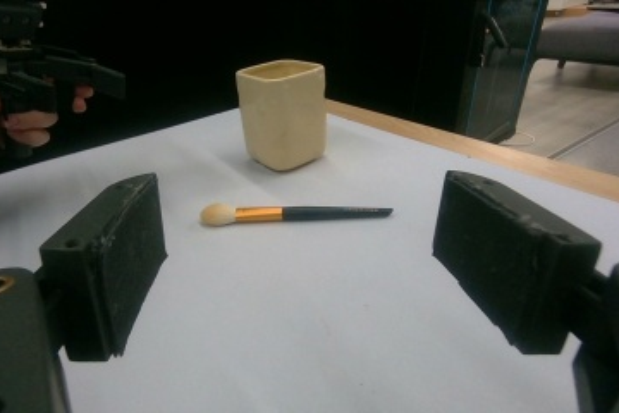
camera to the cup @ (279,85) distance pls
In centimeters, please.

38.8 cm or so.

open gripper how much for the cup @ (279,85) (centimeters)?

9.9 cm

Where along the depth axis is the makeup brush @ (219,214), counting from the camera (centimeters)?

It's about 35.9 cm away.

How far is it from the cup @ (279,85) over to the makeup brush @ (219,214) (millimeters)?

Straight line: 148 mm.

